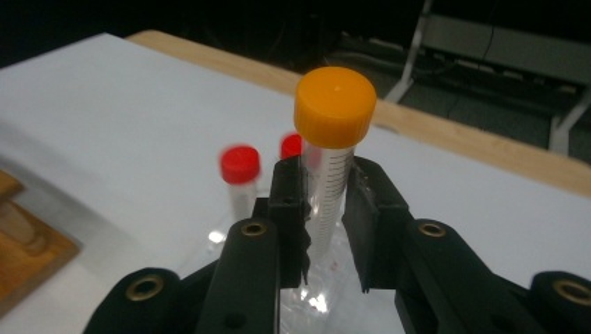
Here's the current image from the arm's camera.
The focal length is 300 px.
Prompt: width of the red cap @ x=239, y=160 (metres)?
Response: 0.019 m

Prompt: How far do you reckon the orange cap @ x=325, y=105 is from the red cap @ x=239, y=160?
A. 0.087 m
B. 0.053 m
C. 0.142 m
Response: A.

Prompt: Camera-wise, the red cap @ x=239, y=160 or the orange cap @ x=325, y=105, which is closer?
A. the red cap
B. the orange cap
Response: B.

